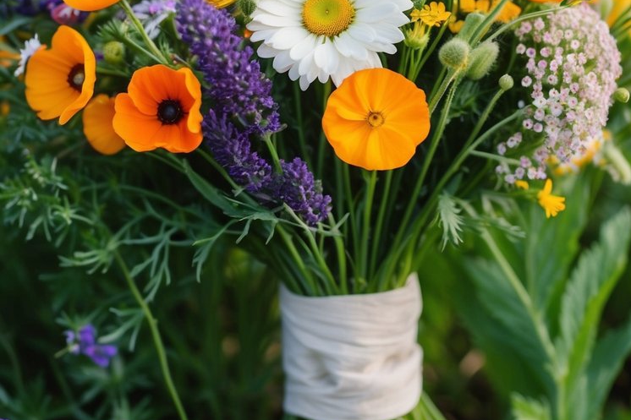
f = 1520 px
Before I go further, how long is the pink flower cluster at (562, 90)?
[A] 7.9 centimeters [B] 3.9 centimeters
A
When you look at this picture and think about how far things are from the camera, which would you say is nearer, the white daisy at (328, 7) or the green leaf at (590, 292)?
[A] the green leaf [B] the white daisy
B
